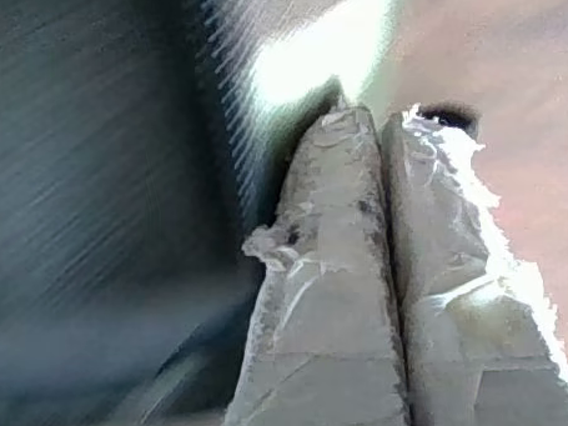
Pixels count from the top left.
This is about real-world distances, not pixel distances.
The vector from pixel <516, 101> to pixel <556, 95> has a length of 0.014 metres.
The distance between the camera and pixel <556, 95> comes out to 0.285 metres.
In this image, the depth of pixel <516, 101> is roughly 0.291 metres.
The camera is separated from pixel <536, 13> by 0.264 metres.
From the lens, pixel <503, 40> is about 0.274 metres away.
